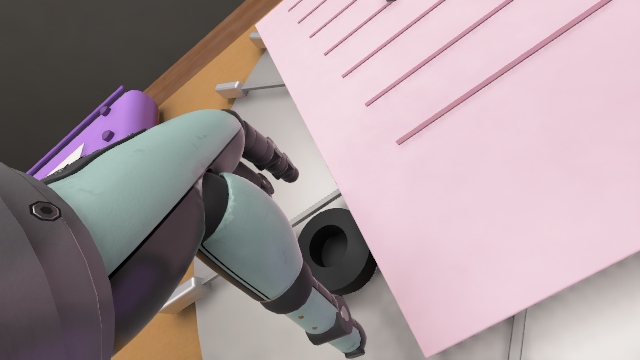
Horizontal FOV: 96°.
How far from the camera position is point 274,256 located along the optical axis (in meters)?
0.095

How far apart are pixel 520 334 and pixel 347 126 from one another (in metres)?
0.196

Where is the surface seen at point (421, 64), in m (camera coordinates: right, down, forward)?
(0.091, -0.104, 0.261)

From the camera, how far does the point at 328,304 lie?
0.398 ft

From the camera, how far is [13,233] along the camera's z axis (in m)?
0.037

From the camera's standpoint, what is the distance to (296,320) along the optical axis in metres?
0.117

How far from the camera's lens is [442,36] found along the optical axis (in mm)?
267

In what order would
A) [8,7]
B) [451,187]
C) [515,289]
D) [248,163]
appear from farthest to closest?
[8,7] → [248,163] → [451,187] → [515,289]

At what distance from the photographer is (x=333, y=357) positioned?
0.746ft

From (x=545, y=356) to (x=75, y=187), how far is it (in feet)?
0.772

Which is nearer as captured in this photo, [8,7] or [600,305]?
[600,305]

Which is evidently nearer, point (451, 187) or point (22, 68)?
point (451, 187)

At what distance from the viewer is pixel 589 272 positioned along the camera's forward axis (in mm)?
140

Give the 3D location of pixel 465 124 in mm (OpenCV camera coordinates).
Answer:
(106, -40, 212)

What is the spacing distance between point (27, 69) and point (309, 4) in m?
2.857

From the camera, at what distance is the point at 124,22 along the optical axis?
7.172 ft

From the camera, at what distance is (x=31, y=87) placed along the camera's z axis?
2.283 metres

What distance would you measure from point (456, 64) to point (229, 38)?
564 millimetres

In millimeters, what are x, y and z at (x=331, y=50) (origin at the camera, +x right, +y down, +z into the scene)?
(14, -155, 349)

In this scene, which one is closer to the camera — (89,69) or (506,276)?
(506,276)

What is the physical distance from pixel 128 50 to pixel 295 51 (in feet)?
8.476

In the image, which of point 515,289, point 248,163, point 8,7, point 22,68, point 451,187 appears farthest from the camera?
point 22,68

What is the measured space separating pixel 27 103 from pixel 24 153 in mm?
550
